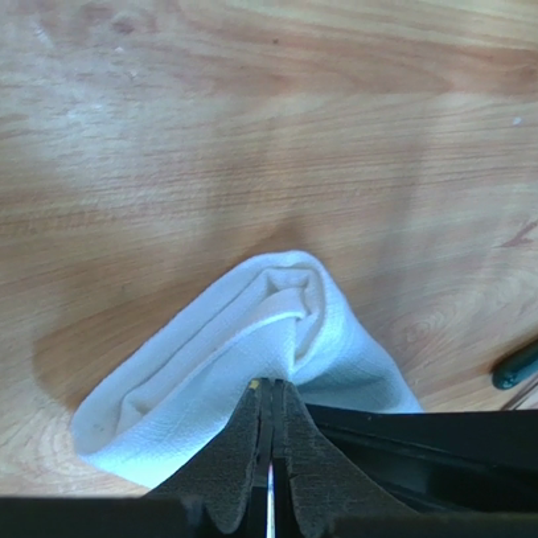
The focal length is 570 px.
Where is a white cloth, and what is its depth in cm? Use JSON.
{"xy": [269, 324], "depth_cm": 14.5}
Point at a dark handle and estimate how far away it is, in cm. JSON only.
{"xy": [522, 364], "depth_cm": 29.5}
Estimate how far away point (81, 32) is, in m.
0.10
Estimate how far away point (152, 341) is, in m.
0.15
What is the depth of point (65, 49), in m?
0.10
